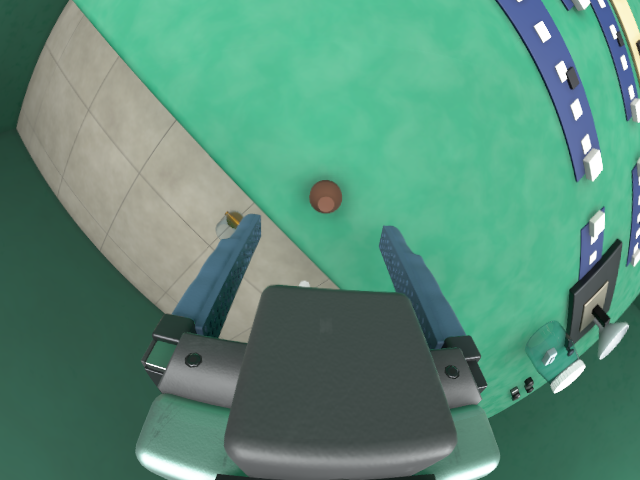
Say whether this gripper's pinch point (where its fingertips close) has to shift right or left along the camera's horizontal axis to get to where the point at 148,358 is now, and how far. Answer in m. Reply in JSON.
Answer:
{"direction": "left", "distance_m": 0.052}

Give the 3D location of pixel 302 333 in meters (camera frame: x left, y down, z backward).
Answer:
(0.003, 0.015, -0.039)

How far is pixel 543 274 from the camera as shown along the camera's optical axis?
0.962ft

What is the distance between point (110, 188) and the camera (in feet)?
3.20

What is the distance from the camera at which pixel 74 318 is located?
814mm

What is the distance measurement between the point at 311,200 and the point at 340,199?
26mm

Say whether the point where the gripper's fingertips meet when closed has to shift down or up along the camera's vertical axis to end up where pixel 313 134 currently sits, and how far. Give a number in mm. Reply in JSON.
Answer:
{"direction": "up", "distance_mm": 90}

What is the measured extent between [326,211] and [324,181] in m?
0.03

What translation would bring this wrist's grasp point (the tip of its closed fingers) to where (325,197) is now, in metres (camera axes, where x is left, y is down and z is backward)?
(-0.004, -0.029, -0.041)

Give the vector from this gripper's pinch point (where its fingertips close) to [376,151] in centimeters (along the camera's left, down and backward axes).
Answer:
(-5.2, -7.7, -5.5)

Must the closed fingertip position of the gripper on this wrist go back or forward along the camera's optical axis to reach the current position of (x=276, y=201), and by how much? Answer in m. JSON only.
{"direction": "forward", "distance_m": 0.079}

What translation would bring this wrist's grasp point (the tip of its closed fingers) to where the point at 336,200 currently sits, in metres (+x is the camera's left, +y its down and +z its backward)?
(-0.013, -0.028, -0.049)

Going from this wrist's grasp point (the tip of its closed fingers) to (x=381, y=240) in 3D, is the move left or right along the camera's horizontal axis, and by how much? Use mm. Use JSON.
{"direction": "right", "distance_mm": 40}

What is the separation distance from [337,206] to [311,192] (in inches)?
1.04

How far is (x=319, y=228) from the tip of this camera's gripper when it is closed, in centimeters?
9.3

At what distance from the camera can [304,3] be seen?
0.16 meters

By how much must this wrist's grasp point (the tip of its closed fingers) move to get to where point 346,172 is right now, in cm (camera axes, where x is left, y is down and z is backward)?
(-2.4, -5.8, -6.5)

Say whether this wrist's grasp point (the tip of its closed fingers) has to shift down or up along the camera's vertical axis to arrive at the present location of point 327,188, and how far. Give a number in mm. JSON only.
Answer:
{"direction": "up", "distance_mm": 38}

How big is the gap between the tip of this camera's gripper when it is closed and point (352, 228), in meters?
0.10

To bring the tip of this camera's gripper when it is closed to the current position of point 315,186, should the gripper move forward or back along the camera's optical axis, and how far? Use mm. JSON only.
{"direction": "forward", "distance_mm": 53}
